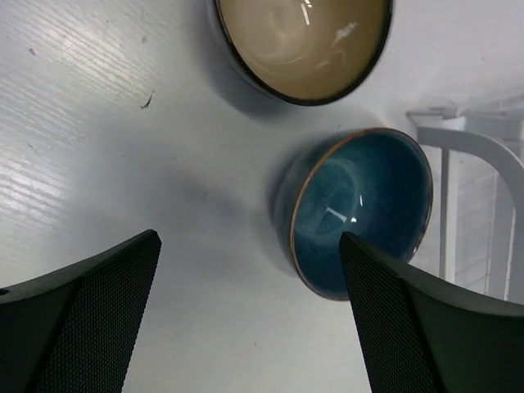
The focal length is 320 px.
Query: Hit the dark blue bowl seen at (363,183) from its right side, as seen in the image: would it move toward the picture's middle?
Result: Yes
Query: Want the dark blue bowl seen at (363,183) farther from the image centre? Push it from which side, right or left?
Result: Left
